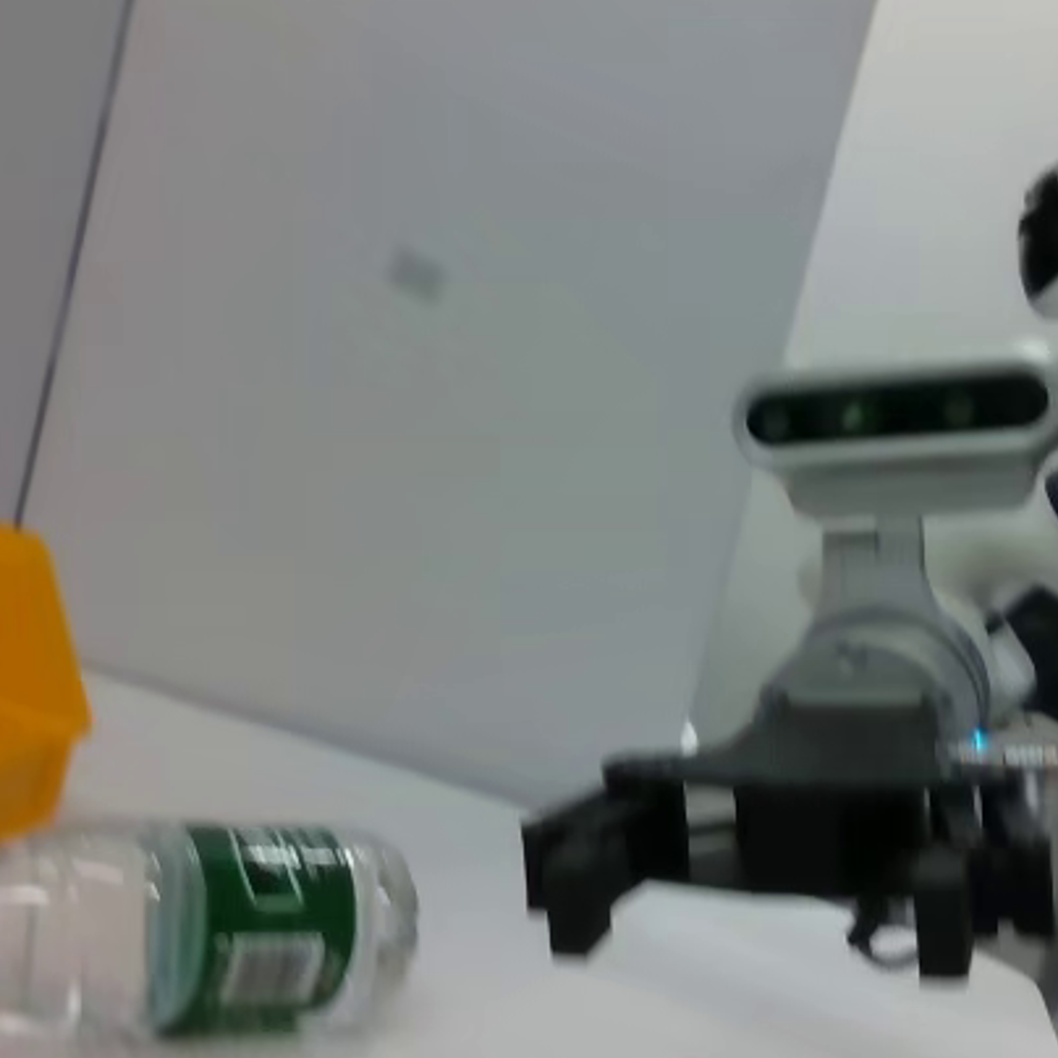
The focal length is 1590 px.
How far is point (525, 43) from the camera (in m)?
0.86
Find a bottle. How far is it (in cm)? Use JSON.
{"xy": [124, 930], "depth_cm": 47.4}
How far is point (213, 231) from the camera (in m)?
0.90
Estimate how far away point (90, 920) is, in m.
0.47
